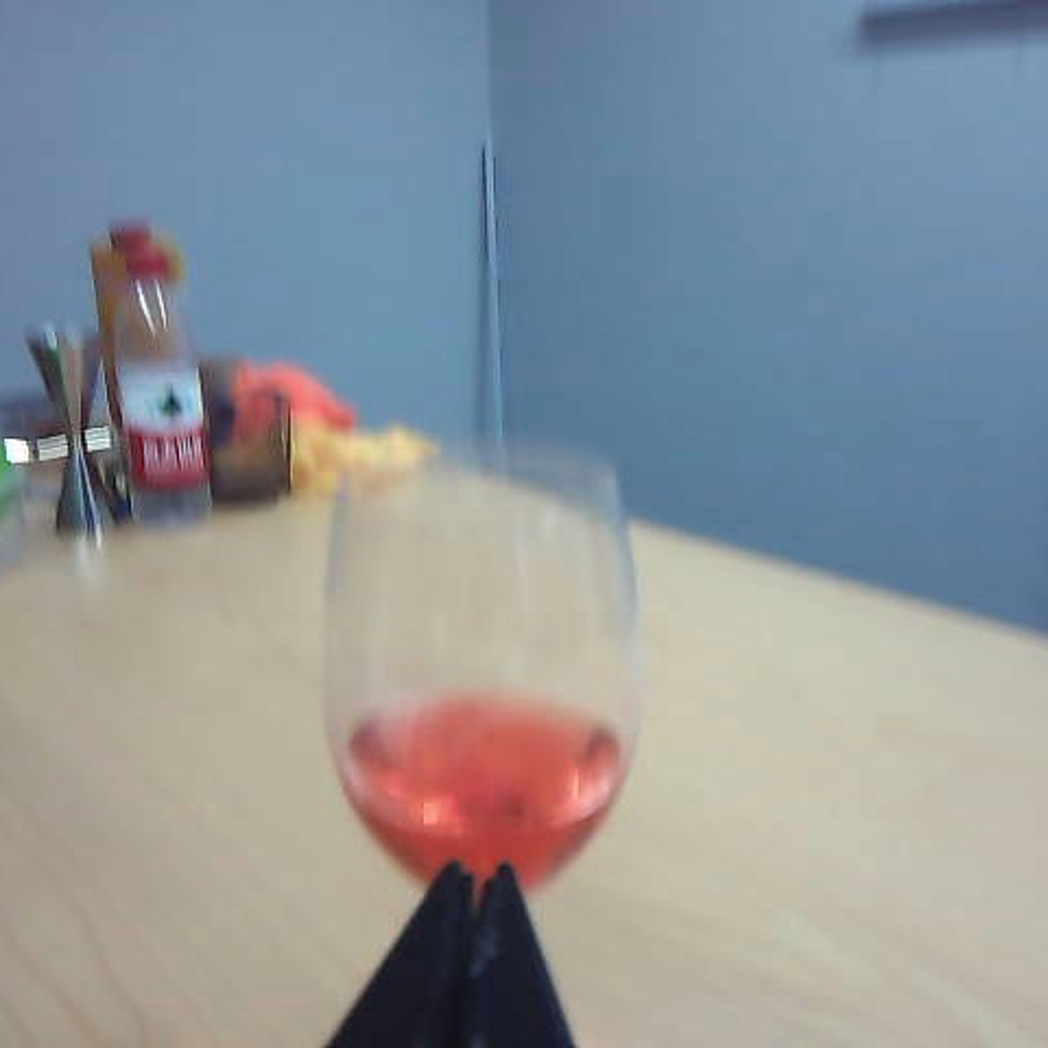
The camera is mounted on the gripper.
### Find the distance between the metal jigger at pixel (66, 359) and the camera. I need it in inches.
Around 35.8 inches.

### the depth at the red-labelled bottle at pixel (158, 370) (inches)?
Around 36.5 inches.

### What's the real length of the red-labelled bottle at pixel (158, 370), longest dimension (inches)?
Around 10.2 inches.

